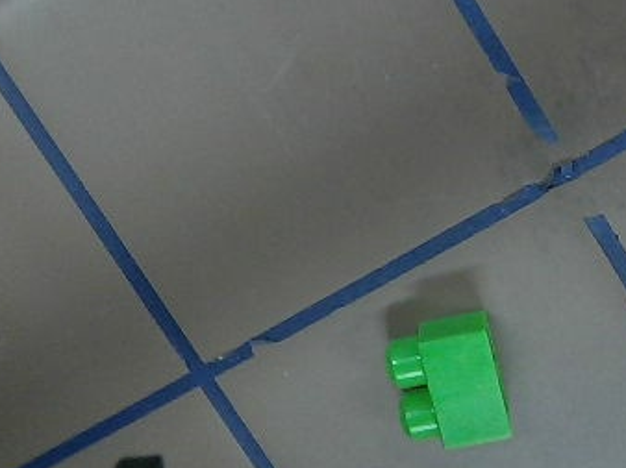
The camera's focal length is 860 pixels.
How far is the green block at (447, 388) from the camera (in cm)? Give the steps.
Actual size ~ 6.8 cm
Opposite edges: (432, 320), (461, 447)
Size in pixels = sqrt((461 - 432)**2 + (447 - 320)**2) = 130 px
Depth = focal length * actual size / size in pixels = 860 * 6.8 / 130 = 45.0 cm
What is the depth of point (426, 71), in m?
0.455
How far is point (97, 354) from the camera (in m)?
0.507
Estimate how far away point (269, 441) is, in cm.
50.6
